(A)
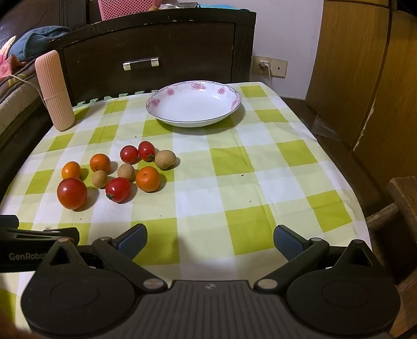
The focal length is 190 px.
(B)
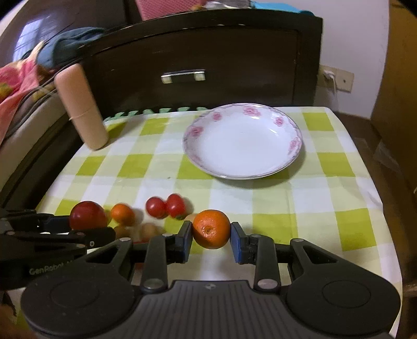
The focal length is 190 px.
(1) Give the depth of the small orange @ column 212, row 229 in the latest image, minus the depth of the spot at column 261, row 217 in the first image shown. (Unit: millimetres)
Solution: -88 mm
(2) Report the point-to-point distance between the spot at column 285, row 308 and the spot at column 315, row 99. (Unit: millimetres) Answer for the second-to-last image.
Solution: 1000 mm
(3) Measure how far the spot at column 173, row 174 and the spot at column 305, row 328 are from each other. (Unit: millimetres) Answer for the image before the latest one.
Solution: 246 mm
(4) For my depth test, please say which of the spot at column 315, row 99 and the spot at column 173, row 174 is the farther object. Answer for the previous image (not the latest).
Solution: The spot at column 315, row 99
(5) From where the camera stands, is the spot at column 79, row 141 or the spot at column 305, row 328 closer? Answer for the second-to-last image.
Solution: The spot at column 305, row 328
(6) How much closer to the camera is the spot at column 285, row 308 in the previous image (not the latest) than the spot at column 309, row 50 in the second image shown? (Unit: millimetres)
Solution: 220 mm
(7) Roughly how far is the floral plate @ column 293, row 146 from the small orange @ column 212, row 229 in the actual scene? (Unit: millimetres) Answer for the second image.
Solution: 198 mm
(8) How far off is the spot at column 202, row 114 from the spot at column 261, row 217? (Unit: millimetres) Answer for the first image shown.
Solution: 229 mm
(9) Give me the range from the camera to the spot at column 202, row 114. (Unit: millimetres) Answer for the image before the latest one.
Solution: 357 mm
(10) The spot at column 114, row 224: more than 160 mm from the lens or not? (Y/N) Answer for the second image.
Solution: Y
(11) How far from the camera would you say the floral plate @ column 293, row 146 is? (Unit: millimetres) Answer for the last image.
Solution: 264 mm
